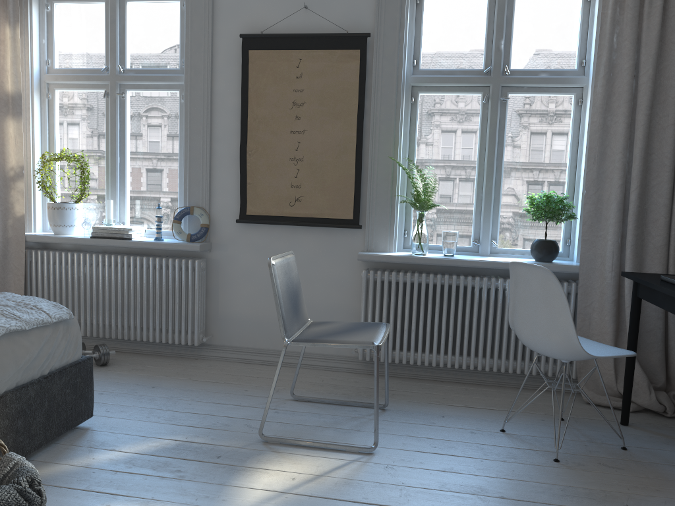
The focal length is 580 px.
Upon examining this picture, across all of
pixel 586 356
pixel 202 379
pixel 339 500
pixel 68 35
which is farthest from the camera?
pixel 68 35

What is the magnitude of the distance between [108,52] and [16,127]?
0.76 m

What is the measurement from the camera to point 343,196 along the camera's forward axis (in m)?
3.51

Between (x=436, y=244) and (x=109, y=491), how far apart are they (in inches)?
89.9

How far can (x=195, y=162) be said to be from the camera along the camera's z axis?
3.67 meters

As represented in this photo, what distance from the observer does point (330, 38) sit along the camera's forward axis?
3420mm

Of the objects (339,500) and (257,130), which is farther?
(257,130)

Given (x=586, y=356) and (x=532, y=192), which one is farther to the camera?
(x=532, y=192)

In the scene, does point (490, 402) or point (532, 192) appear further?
point (532, 192)

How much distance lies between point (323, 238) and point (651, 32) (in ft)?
6.73

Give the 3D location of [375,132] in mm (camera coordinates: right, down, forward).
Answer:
(224, -779, 3455)

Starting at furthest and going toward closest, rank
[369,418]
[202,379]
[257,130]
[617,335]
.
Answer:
[257,130], [202,379], [617,335], [369,418]

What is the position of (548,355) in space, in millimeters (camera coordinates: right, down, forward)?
(915, 397, 2532)

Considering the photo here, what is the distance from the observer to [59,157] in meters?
3.82

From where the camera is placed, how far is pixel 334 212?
139 inches

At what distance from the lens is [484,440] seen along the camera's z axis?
2645 mm

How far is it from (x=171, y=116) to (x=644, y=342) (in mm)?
3116

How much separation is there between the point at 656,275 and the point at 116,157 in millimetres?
3261

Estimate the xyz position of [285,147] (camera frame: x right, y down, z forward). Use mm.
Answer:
(-313, -705, 3536)

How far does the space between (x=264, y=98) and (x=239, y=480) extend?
2253mm

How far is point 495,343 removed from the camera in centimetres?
334

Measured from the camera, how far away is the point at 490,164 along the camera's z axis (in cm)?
345

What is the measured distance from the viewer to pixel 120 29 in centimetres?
379
